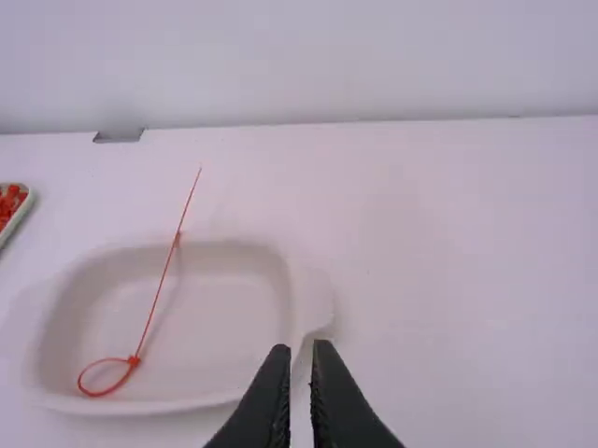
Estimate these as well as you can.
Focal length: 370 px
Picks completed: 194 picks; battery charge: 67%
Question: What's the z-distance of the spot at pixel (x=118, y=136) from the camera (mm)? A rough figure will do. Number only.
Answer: 526

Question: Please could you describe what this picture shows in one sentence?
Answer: A thin red strip with a loop at one end lies in a large white tray on a pale surface, with part of a smaller tray of red items at the left edge and black gripper fingers at the bottom.

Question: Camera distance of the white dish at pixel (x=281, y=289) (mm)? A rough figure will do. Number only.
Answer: 308

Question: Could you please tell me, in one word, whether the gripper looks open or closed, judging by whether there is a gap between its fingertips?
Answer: Open

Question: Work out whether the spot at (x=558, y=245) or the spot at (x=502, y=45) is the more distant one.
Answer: spot at (x=502, y=45)

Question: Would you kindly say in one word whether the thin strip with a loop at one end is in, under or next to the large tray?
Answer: In

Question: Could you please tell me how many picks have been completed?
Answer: 194 picks have been completed.

